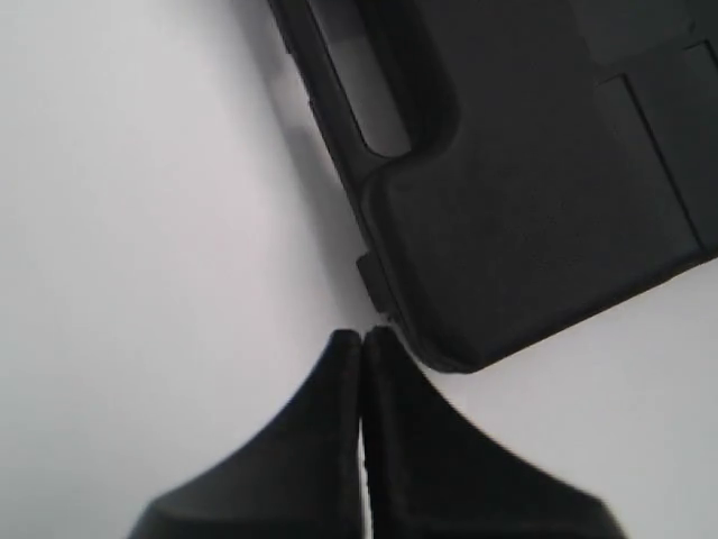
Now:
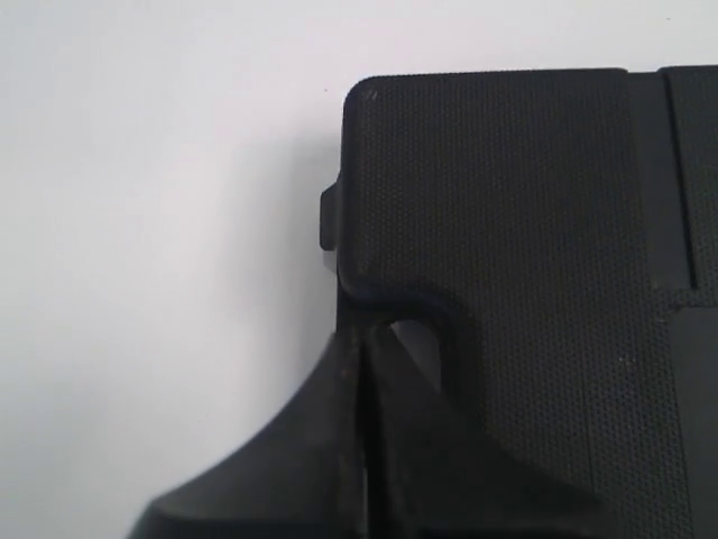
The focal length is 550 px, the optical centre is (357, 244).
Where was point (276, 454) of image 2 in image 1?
on the gripper
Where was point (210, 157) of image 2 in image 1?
out of view
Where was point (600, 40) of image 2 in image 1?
out of view
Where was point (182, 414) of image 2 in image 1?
out of view
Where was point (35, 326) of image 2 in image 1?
out of view
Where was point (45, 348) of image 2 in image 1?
out of view
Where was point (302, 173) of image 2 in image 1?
out of view
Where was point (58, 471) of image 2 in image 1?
out of view
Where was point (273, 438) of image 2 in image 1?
on the gripper
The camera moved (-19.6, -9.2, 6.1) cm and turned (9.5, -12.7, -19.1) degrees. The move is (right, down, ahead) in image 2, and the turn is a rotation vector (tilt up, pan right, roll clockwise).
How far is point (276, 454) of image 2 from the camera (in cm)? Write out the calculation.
Same point in image 1: it moves with the camera, so can't triangulate
Depth ≈ 6.9 cm
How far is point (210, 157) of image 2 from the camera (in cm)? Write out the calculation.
Same point in image 1: out of view, so can't triangulate
Depth ≈ 26.6 cm
